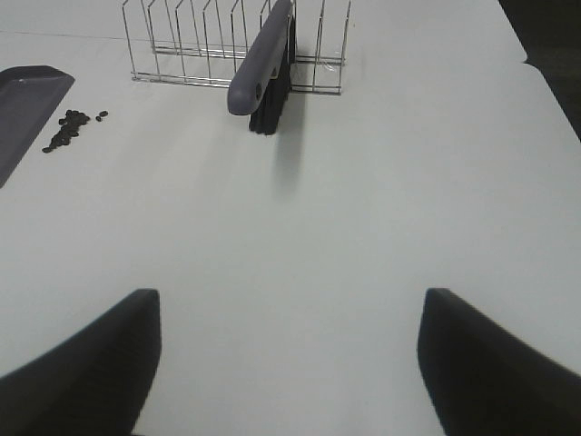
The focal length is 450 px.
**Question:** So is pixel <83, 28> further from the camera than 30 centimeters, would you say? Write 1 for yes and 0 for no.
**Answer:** 1

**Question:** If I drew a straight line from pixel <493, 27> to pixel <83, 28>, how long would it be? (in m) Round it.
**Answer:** 0.68 meters

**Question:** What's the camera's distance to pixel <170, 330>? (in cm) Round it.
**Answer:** 39 centimeters

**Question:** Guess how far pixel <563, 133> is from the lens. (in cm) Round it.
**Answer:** 58 centimeters

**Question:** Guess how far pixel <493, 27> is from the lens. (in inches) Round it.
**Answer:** 30 inches

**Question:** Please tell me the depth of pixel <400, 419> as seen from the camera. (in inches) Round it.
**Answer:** 13 inches

